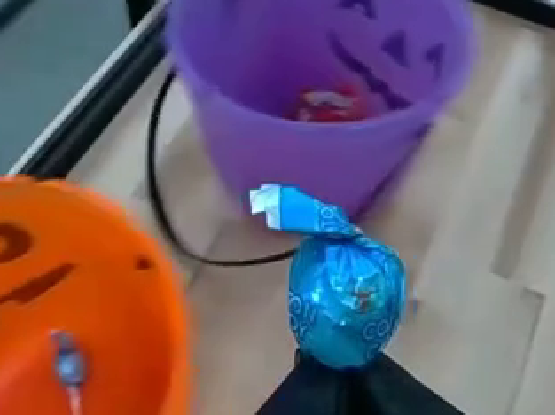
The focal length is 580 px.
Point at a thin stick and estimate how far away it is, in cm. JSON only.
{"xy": [71, 392], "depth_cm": 35.3}
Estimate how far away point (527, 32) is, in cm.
53.4
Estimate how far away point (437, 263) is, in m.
0.42
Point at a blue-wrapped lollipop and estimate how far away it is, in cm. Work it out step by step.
Position in the image: (344, 298)
Edge pixels: (289, 284), (393, 249)
Size in pixels = sqrt((393 - 289)^2 + (284 - 249)^2) = 110 px
True size: about 2.0 cm
Distance from the camera = focal length * true size / size in pixels = 580 * 2.0 / 110 = 10.5 cm
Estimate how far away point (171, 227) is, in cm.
42.0
